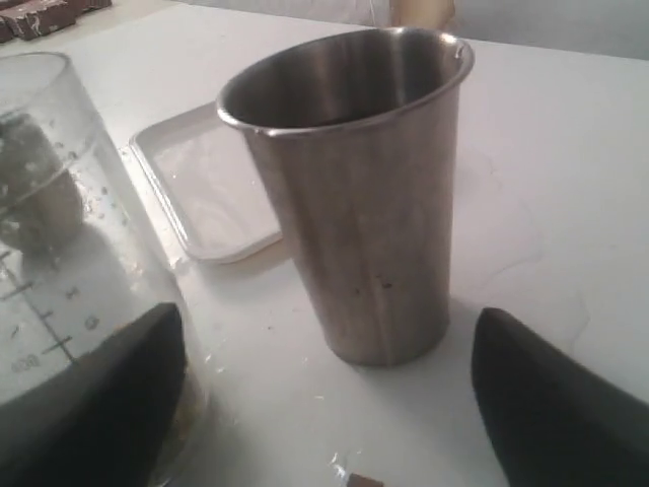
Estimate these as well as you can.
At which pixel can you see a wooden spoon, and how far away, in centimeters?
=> I can't spot any wooden spoon.
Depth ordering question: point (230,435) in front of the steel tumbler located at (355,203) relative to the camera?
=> nope
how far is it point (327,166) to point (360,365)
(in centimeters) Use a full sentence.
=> The Euclidean distance from point (327,166) to point (360,365) measures 10.7 cm.
